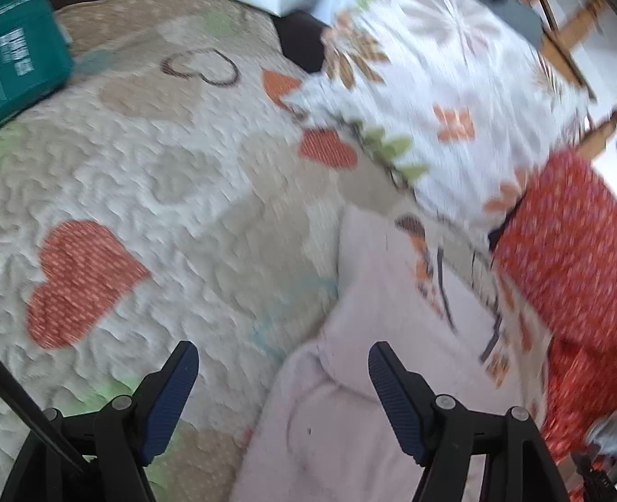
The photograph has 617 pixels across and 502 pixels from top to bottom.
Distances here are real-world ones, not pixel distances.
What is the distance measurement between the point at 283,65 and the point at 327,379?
1.554 ft

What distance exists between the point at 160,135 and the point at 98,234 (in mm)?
116

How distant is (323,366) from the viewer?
7.80 inches

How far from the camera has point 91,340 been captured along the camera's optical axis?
0.122 meters

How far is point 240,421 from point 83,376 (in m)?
0.104

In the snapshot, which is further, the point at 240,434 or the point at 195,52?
the point at 195,52

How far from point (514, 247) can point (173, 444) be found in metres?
0.681

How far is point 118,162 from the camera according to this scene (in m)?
0.182

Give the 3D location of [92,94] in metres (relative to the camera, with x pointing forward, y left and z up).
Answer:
(0.187, 0.214, 0.168)

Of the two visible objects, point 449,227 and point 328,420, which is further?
point 449,227

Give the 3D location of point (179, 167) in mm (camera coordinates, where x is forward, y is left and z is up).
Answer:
(215, 110, 74)

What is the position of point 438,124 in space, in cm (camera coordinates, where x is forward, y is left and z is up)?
(33.8, -18.7, 18.0)

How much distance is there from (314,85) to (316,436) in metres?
0.424

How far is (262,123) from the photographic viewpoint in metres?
0.299

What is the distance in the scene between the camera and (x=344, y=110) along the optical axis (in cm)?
35.4

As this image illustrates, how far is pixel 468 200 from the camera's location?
388mm

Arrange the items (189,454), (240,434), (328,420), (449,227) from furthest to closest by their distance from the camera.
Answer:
(449,227), (328,420), (240,434), (189,454)

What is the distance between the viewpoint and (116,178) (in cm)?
17.7

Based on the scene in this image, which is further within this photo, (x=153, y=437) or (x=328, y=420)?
(x=328, y=420)

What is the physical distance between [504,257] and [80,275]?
72.3 centimetres

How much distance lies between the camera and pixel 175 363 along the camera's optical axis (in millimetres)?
85

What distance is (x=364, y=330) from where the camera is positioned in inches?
9.10

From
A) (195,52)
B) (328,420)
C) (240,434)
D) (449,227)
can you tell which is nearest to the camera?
(240,434)
